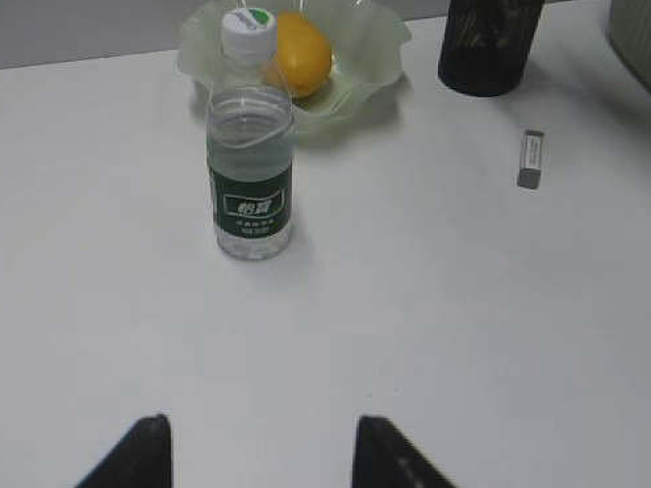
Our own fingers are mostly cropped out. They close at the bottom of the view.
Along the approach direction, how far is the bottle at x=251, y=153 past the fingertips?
That'd be 31.5 cm.

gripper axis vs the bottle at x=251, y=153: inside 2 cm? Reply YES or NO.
YES

